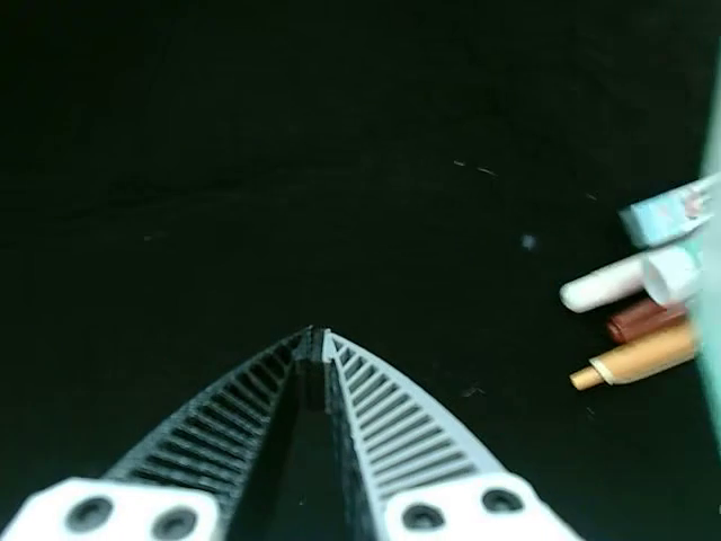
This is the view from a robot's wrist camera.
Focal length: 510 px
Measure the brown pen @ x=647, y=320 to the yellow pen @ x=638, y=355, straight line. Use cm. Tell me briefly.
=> Looks like 1.4 cm.
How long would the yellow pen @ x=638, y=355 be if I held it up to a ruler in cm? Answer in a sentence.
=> I'd put the yellow pen @ x=638, y=355 at 4.9 cm.
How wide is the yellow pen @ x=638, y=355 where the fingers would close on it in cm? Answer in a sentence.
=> That'd be about 1.5 cm.
